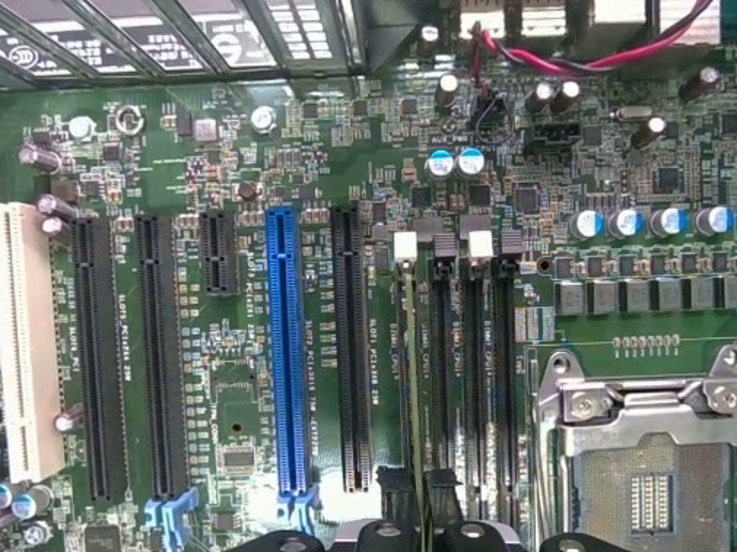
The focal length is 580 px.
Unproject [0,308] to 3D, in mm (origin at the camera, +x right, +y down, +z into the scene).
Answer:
(-111, 10, 177)

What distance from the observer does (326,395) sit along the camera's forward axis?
0.186m

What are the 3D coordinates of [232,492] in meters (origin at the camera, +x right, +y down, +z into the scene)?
(-0.045, 0.071, 0.187)

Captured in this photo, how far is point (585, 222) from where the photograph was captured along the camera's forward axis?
175 millimetres

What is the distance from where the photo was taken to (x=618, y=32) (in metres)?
0.162

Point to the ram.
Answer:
(413, 377)

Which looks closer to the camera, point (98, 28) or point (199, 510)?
point (98, 28)

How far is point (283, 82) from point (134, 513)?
0.149m

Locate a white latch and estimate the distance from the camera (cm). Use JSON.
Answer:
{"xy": [404, 244], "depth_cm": 17.0}

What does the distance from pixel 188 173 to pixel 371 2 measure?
0.077m

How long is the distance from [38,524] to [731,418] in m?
0.228

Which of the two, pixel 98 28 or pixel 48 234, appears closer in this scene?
pixel 98 28

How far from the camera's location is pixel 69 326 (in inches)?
7.48

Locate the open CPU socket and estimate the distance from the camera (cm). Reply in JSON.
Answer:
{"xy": [653, 494], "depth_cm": 17.8}

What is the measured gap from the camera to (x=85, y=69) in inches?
7.10

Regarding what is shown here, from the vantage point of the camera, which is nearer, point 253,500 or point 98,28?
point 98,28

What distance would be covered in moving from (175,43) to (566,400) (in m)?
0.156

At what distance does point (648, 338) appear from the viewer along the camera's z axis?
7.10 inches

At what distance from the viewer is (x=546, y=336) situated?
0.182 m

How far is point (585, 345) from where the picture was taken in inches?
7.15
